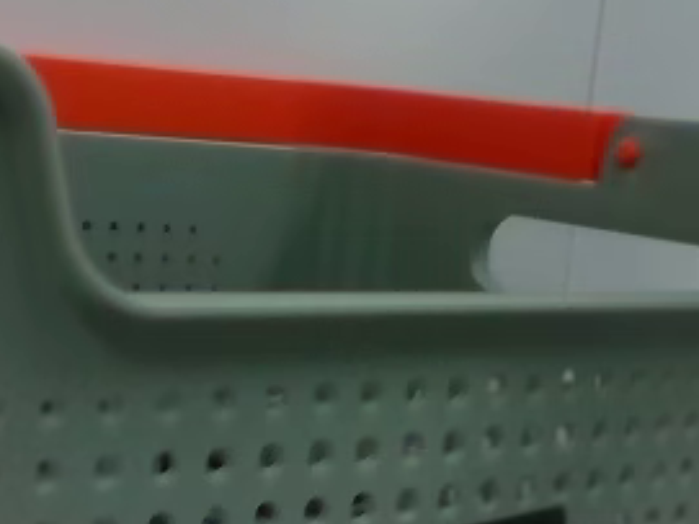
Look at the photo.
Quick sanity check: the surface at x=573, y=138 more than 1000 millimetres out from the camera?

nope

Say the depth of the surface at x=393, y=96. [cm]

approximately 56.5 centimetres

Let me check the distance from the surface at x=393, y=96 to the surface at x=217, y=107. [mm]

approximately 64 millimetres

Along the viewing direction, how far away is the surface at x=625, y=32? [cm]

approximately 68.2 centimetres

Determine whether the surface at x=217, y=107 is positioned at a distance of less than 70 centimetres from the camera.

yep

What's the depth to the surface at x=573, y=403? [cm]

approximately 30.5 centimetres

